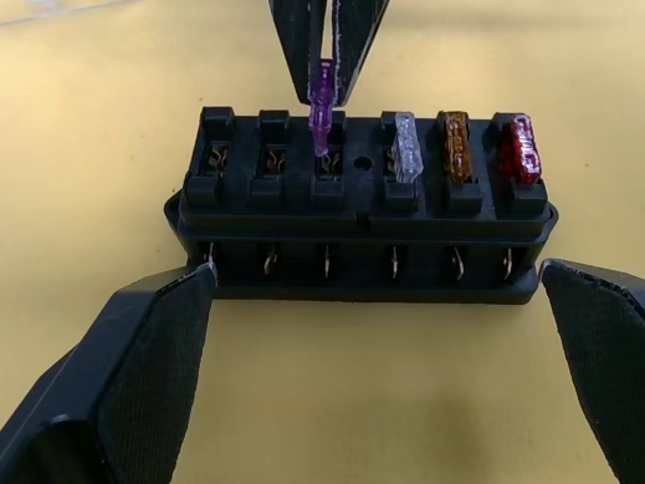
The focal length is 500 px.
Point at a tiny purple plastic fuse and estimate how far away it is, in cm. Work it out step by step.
Pixel: (322, 98)
Edges: (319, 156), (325, 60)
Size in pixels = √((325 − 319)² + (156 − 60)²) = 96 px
Physical size ≈ 2.2 cm
Distance = focal length × physical size ÷ size in pixels = 500 × 2.2 ÷ 96 = 11.5 cm
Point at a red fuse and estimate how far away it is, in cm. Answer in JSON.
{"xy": [521, 161], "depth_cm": 12.1}
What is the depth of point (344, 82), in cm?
10.5
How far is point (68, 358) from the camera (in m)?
0.06
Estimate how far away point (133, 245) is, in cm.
15.2
